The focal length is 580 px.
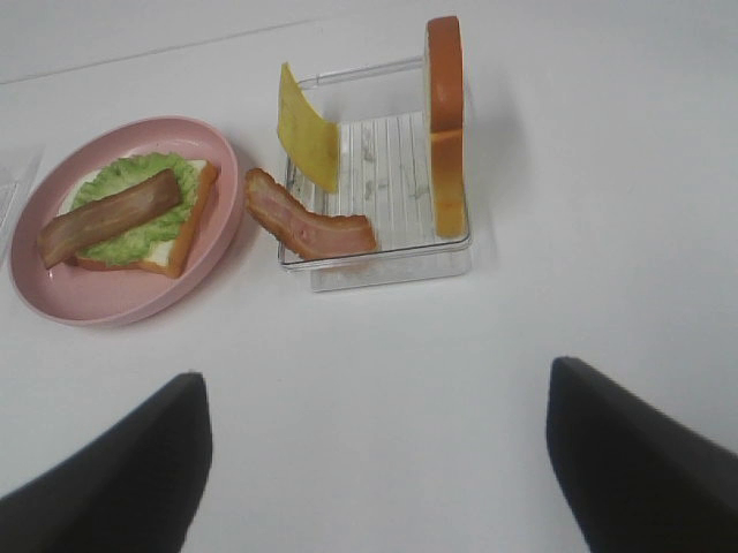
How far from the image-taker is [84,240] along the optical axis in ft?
1.533

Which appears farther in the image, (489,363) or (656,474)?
(489,363)

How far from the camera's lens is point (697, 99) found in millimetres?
448

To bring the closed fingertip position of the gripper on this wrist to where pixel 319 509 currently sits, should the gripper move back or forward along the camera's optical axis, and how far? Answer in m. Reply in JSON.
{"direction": "forward", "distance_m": 0.227}

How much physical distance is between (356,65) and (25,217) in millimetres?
328

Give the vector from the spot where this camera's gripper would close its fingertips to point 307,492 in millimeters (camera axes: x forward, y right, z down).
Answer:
(234, -38, 114)

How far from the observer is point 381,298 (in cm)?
41.5

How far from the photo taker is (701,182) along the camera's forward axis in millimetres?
408

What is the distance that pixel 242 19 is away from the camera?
2.100 feet

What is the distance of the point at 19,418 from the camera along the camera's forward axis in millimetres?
430

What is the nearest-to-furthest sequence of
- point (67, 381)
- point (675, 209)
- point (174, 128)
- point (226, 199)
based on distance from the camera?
point (675, 209) < point (67, 381) < point (226, 199) < point (174, 128)

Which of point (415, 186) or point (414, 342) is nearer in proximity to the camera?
point (414, 342)

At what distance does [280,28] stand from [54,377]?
404 millimetres

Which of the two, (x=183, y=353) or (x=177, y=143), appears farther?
(x=177, y=143)

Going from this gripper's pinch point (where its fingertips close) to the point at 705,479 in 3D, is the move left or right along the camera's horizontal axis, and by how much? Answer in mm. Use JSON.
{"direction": "right", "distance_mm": 42}

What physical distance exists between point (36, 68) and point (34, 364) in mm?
393

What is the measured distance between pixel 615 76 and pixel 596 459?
452 millimetres

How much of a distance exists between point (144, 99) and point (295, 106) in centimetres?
22.1

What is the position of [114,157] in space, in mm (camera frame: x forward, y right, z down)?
(542, -237, -91)

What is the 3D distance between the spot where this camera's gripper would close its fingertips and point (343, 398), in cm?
26.8

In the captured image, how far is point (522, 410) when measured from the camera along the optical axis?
351mm

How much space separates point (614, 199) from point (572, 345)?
4.67 inches

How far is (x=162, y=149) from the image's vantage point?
539 millimetres

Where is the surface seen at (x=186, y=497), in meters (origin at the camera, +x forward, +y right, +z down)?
(0.106, -0.033, 0.044)

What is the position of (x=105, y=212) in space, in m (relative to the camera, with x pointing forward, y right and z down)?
(0.478, -0.217, -0.035)

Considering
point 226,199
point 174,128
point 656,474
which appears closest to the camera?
point 656,474

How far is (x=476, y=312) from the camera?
39.2 cm
